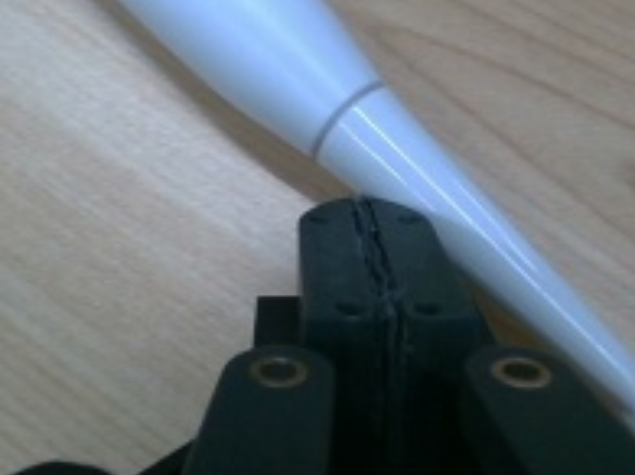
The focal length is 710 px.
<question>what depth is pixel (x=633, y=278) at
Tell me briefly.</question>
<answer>Maybe 116 mm.</answer>
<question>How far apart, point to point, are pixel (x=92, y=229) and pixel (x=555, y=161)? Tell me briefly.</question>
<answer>80 mm</answer>
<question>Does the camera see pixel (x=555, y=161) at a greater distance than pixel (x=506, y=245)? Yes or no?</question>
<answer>yes</answer>
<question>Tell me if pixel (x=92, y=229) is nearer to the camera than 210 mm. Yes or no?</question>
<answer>yes</answer>
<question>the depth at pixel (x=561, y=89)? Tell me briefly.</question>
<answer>Roughly 124 mm from the viewpoint.</answer>
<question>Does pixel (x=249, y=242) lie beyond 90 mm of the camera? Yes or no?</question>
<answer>yes</answer>
